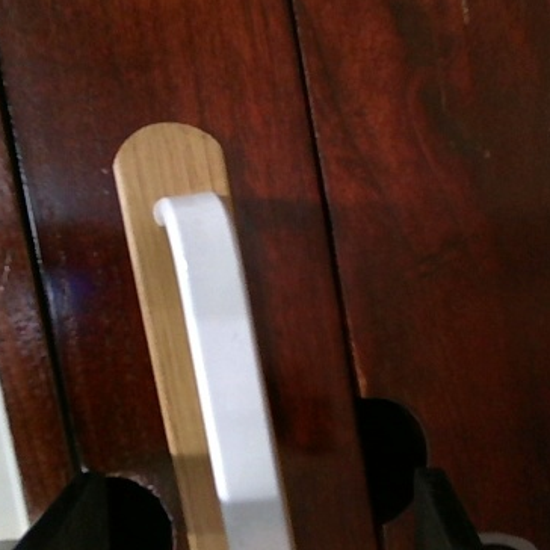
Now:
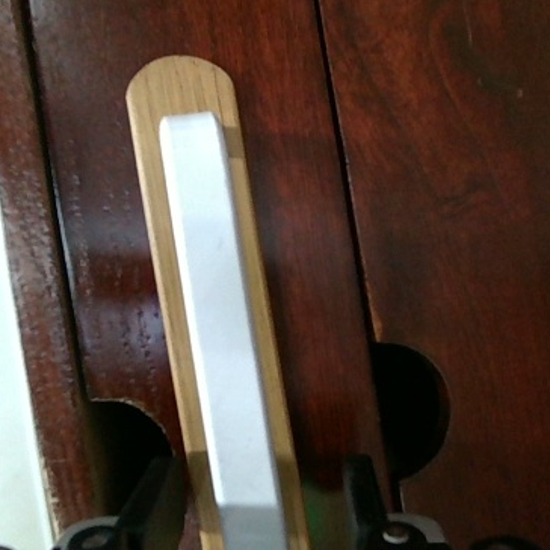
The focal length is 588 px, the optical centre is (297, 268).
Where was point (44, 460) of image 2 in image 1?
hidden
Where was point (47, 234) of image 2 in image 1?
[32, 308]
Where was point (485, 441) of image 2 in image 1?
[457, 478]
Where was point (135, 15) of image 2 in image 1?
[118, 78]
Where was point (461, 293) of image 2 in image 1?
[436, 345]
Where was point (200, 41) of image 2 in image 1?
[186, 105]
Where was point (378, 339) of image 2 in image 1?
[363, 394]
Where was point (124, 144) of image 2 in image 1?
[111, 213]
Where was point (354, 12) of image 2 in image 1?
[337, 77]
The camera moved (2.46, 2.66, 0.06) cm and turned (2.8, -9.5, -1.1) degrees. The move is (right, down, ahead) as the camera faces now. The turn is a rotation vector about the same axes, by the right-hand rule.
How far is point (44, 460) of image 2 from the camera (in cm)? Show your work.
In image 1: hidden, so can't triangulate
Depth by eye ≈ 15.8 cm
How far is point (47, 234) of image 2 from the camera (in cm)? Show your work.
In image 1: (32, 308)
Lens distortion: small
Without the rotation = (32, 308) rotated by (-2.8, 9.5, 1.1) degrees = (140, 330)
Shift in y = 330 − 234 = 96 px
Pixels from centre = 330 − 268 = 62 px
Depth = (focal length × move down − pixels from centre × move ahead) / shift = (588 × 2.66 − 62 × 0.06) / 96 = (1564.08 − 3.72) / 96 = 1560.36 / 96 = 16.3 cm
